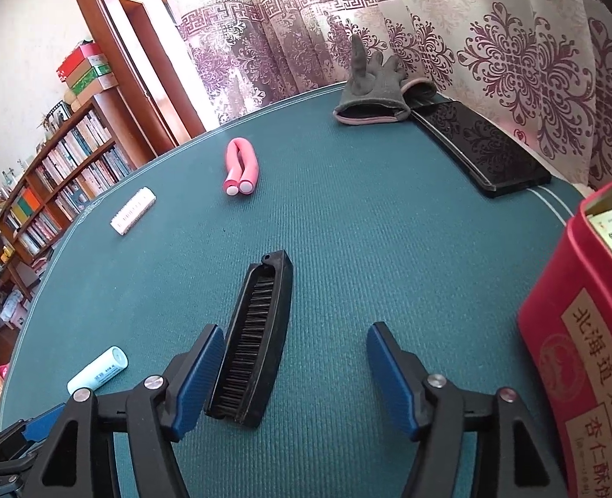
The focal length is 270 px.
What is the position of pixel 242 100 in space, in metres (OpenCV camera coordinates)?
(-0.124, -0.299, 0.468)

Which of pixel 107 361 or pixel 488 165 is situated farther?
pixel 488 165

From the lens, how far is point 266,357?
11.8 cm

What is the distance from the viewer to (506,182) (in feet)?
0.498

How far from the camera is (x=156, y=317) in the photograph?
0.588ft

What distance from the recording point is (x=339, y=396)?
0.354 ft

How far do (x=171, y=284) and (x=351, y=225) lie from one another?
0.493 ft

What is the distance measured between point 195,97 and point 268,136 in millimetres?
2531

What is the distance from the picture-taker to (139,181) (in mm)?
428

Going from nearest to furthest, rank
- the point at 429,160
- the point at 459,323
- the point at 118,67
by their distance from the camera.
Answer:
the point at 459,323
the point at 429,160
the point at 118,67

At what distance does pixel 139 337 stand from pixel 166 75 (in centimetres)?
241.3

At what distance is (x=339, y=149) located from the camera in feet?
0.840

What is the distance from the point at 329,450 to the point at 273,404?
36 mm

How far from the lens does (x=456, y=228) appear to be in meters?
0.150

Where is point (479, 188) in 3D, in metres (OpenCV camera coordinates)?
(0.130, -0.046, 0.166)

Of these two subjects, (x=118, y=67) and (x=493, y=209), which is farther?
(x=118, y=67)

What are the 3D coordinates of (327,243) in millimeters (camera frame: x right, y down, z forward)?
(14, -4, 176)

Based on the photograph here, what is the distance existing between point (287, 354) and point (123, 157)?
4.864 feet

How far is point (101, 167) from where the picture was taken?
112.4 centimetres

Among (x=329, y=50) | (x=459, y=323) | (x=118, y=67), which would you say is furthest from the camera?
(x=118, y=67)

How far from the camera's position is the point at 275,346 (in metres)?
0.127

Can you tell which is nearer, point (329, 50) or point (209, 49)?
point (209, 49)

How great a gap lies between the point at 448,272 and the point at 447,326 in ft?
0.109
